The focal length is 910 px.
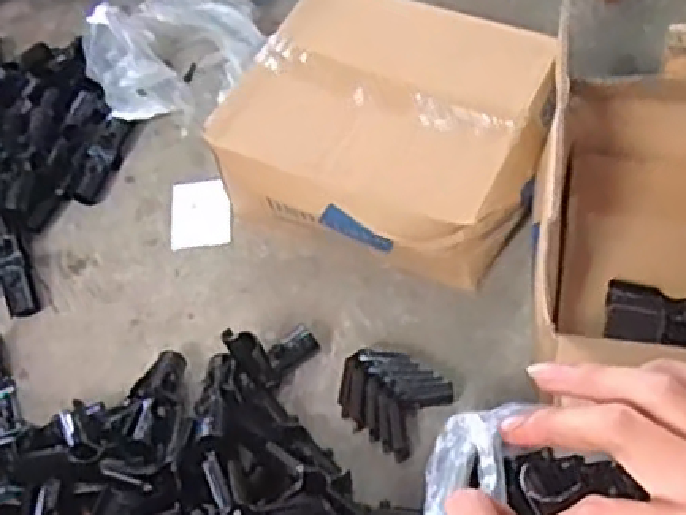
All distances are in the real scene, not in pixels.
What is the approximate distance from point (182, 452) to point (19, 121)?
0.481 meters

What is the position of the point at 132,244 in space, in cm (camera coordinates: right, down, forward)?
(-24.0, -1.4, 105.9)

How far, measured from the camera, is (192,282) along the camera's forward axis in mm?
1017

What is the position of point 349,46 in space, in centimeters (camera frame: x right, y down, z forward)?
(0.8, -24.1, 105.1)

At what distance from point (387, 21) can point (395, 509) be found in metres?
0.550

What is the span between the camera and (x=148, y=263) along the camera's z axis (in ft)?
3.413

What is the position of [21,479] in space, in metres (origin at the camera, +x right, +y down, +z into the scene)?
(-0.282, 0.195, 0.811)

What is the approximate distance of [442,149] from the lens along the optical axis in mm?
914

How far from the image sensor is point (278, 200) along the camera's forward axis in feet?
3.142

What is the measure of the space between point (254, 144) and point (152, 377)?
25.6cm

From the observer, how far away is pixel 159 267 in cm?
103.3

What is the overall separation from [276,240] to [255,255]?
3.0 centimetres

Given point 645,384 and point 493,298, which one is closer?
point 645,384

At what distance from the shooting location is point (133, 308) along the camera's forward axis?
100.6 cm

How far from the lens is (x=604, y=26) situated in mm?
1167

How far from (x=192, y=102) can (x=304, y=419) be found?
0.455 m

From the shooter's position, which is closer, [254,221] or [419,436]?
[419,436]

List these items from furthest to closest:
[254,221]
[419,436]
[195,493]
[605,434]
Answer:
[254,221] > [419,436] > [195,493] > [605,434]

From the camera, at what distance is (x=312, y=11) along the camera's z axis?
105.8cm

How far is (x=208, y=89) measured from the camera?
1.234 m

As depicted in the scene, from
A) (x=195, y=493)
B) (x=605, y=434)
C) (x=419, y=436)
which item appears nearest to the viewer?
(x=605, y=434)

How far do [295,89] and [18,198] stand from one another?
1.141 ft

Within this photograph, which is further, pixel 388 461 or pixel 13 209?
pixel 13 209
